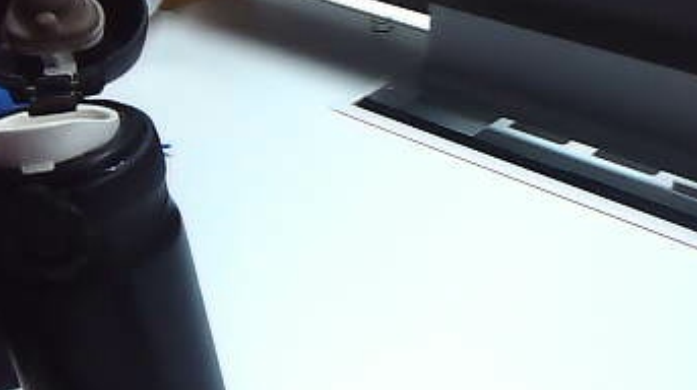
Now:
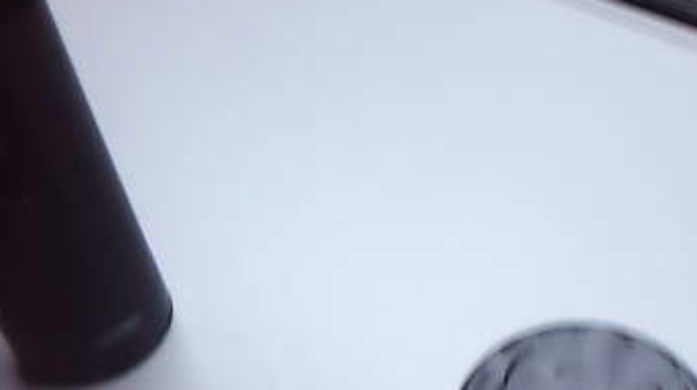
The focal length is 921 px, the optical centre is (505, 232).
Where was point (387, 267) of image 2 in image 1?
out of view
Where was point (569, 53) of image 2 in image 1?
[626, 274]
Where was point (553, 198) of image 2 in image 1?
out of view
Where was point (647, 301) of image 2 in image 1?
out of view
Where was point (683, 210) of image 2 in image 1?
out of view
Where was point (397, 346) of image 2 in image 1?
out of view
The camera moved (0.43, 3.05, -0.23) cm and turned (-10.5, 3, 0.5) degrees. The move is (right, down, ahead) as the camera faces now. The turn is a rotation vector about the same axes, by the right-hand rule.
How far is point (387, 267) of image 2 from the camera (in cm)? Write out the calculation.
Match in image 1: out of view, so can't triangulate
Estimated depth ≈ 43.3 cm
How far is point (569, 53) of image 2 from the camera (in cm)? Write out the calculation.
Match in image 1: (626, 274)
Lens distortion: small
Without the rotation = (626, 274) rotated by (10.5, -3, -0.5) degrees = (578, 104)
Shift in y = 104 - 53 = 51 px
Pixels from centre = 104 - 232 = -128 px
Depth = (focal length · move down - pixels from centre · move ahead) / shift = (921 · 3.05 - (-128) · (-0.23)) / 51 = (2809.05 - 29.44) / 51 = 2779.61 / 51 = 54.5 cm
